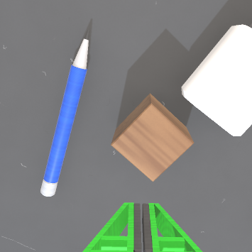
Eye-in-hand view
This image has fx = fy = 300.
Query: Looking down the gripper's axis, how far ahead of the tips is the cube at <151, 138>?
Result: 2.1 inches
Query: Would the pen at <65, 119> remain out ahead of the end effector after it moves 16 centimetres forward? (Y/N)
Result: N
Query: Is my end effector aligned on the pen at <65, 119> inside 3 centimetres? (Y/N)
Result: N
